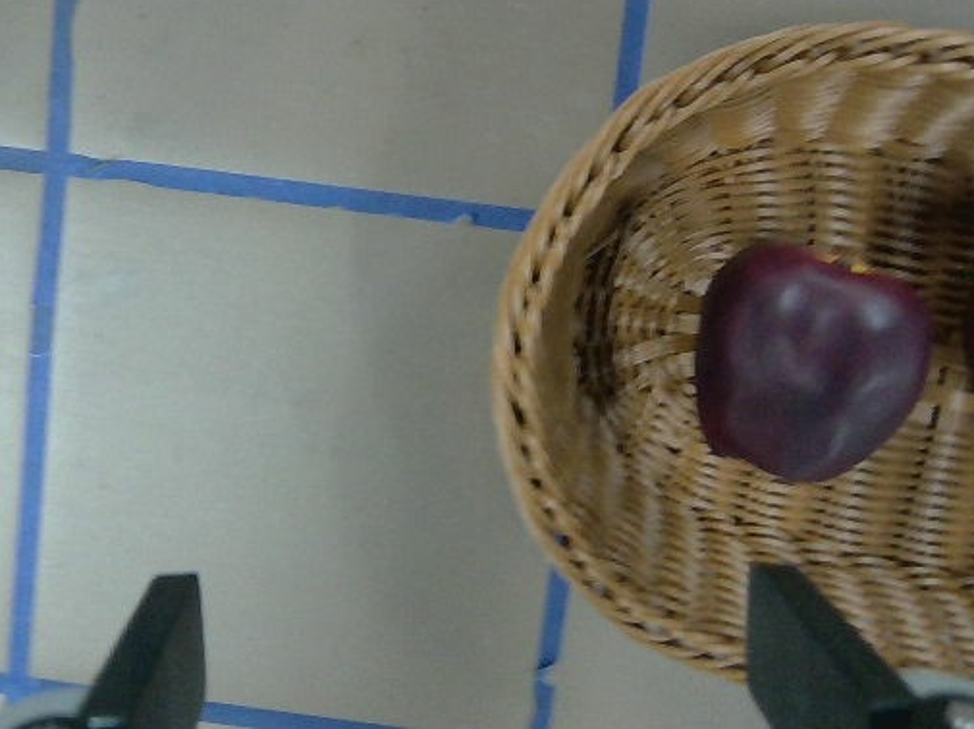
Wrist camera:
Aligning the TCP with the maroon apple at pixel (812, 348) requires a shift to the right.
